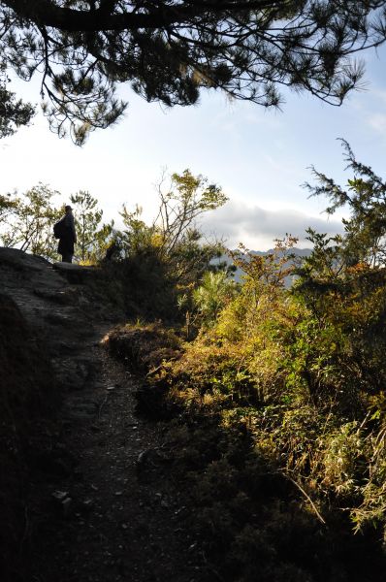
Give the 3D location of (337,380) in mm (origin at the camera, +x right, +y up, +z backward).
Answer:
(1446, -901, -4301)

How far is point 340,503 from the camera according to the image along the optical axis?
3592mm

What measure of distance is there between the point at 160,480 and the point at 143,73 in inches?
220

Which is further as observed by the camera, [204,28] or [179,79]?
[179,79]

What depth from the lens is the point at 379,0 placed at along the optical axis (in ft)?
15.6

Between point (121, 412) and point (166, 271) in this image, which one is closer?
point (121, 412)

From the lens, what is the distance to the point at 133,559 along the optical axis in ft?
10.4

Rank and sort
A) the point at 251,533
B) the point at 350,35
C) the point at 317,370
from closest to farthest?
the point at 251,533 → the point at 317,370 → the point at 350,35

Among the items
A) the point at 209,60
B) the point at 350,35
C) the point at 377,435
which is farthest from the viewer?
the point at 209,60

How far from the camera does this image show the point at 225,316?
21.2 feet

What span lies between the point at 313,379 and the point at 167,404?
1.77 meters

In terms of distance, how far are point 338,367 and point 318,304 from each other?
2.13ft

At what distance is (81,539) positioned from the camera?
321cm

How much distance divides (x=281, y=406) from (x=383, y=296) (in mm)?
1735

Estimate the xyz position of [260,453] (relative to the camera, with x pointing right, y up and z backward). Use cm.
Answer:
(64, -153, -404)

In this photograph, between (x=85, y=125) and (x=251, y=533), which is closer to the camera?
(x=251, y=533)

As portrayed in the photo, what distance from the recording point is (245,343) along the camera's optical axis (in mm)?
5562

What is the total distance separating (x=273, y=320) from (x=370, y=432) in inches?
61.4

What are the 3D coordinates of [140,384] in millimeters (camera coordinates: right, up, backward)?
(-750, -1328, -6074)

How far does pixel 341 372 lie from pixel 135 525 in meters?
2.36

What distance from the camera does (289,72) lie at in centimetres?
596

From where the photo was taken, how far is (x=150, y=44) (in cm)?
586

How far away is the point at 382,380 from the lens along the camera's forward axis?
13.4 feet
